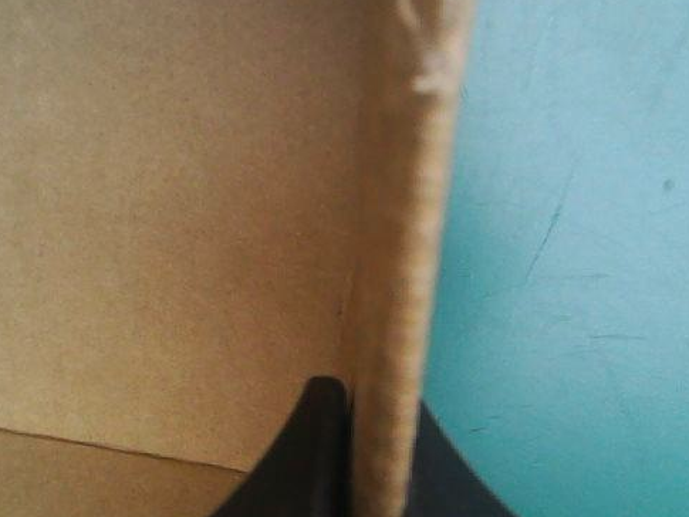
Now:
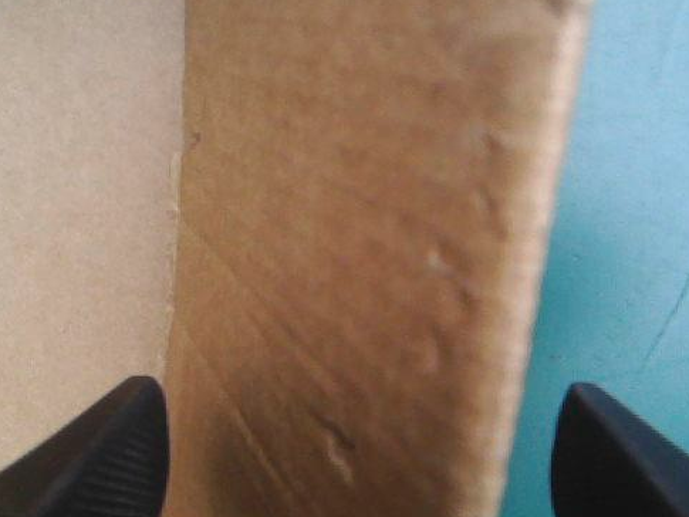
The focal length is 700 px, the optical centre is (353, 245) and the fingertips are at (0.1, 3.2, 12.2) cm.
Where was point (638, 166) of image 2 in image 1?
[518, 144]
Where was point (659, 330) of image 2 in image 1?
[535, 255]
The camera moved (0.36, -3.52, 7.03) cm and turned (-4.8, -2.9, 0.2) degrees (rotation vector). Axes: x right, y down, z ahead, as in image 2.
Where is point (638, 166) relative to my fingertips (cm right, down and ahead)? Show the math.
Match in image 1: (518, 144)
Lens distortion: small
Corrected for the turn = (518, 144) rotated by (4.8, 2.9, -0.2) degrees = (558, 81)
Disparity in y = 81 − 166 = -85 px
Pixels from centre = 81 − 245 = -164 px
Depth = (focal length × move down − pixels from centre × move ahead) ÷ disparity = (700 × (-3.52) − (-164) × 7.03) ÷ (-85) = (-2464 − (-1152.92)) ÷ (-85) = -1311.08 ÷ (-85) = 15.4 cm
Right of the camera = (x − centre x) × depth ÷ focal length = (638 − 353) × 15.4 ÷ 700 = 6.3 cm
Down from the camera = (y − centre y) × depth ÷ focal length = (166 − 245) × 15.4 ÷ 700 = -1.7 cm
Offset = (right, down, depth) − fingertips = (6.3, -1.7, 15.4) − (0.1, 3.2, 12.2) = (6.2, -4.9, 3.2) cm
Would the fingertips close on that exact spot? no
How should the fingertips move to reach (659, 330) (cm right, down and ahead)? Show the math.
Match in image 1: (535, 255)
Lens distortion: small
Corrected for the turn = (535, 255) rotated by (4.8, 2.9, -0.2) degrees = (574, 195)
Disparity in y = 195 − 330 = -135 px
Pixels from centre = 195 − 245 = -50 px
Depth = (focal length × move down − pixels from centre × move ahead) ÷ disparity = (700 × (-3.52) − (-50) × 7.03) ÷ (-135) = (-2464 − (-351.5)) ÷ (-135) = -2112.5 ÷ (-135) = 15.6 cm
Right of the camera = (x − centre x) × depth ÷ focal length = (659 − 353) × 15.6 ÷ 700 = 6.8 cm
Down from the camera = (y − centre y) × depth ÷ focal length = (330 − 245) × 15.6 ÷ 700 = 1.9 cm
Offset = (right, down, depth) − fingertips = (6.8, 1.9, 15.6) − (0.1, 3.2, 12.2) = (6.7, -1.3, 3.4) cm
Would the fingertips close on that exact spot? no
